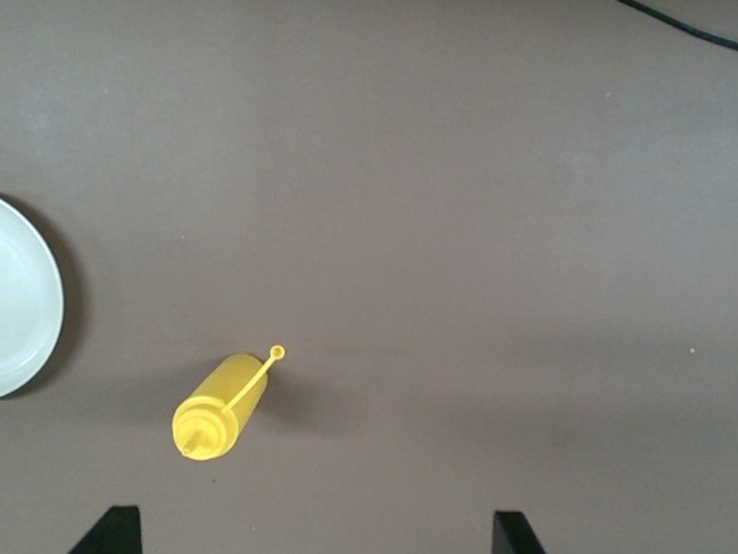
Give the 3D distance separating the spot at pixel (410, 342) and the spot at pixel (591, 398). About 18.1 cm
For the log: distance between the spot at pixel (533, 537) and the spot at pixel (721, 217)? About 51.7 cm
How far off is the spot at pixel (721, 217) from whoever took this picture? About 54.7 cm
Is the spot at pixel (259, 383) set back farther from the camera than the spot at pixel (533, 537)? Yes
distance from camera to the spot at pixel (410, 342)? About 55.8 cm
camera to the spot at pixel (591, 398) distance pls About 56.4 cm
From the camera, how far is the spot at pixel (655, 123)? About 53.7 cm
